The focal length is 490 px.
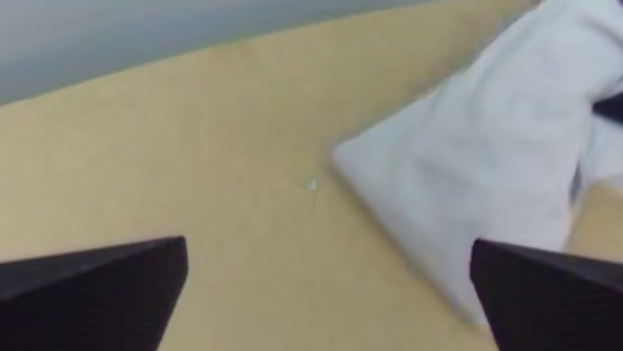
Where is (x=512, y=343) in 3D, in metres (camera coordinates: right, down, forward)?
(0.040, 0.035, 0.089)

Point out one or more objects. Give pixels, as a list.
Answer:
- t-shirt (486,149)

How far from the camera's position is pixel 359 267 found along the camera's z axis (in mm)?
400

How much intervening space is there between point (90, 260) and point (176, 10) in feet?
1.795

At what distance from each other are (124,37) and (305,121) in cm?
27.6

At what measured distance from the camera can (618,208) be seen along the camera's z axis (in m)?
0.511

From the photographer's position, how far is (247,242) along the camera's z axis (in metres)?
0.387

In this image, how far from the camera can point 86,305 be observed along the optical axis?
0.069 metres

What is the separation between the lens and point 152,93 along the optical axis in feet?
1.397

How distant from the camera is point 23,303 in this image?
0.178 feet

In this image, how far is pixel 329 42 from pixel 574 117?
0.273 meters

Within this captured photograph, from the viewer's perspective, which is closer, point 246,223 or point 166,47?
point 246,223

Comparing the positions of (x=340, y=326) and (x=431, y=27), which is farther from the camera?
(x=431, y=27)

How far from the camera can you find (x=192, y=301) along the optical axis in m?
0.354

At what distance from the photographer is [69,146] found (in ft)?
1.252

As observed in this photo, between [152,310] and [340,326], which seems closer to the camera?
[152,310]

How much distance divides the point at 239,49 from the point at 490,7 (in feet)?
1.227

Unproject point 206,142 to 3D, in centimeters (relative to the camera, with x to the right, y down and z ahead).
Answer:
(-9.2, -2.8, 41.9)
